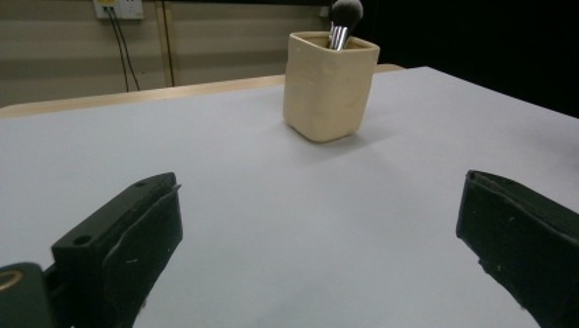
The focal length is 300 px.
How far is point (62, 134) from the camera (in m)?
0.32
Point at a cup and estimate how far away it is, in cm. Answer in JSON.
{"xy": [328, 74], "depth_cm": 29.8}
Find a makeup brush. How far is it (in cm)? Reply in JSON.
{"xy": [346, 17], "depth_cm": 33.8}
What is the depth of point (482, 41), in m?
1.03
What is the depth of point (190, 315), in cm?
17.2
